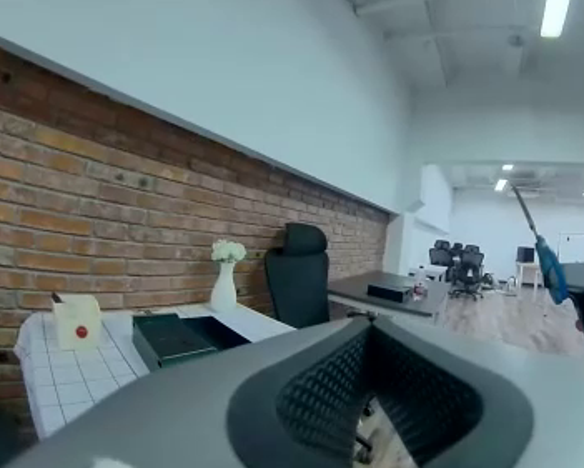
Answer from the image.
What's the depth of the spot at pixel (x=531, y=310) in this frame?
128.4 in

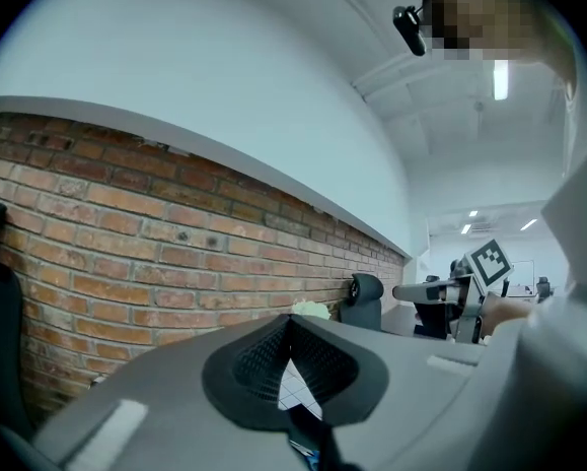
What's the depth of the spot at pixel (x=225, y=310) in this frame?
16.6 in

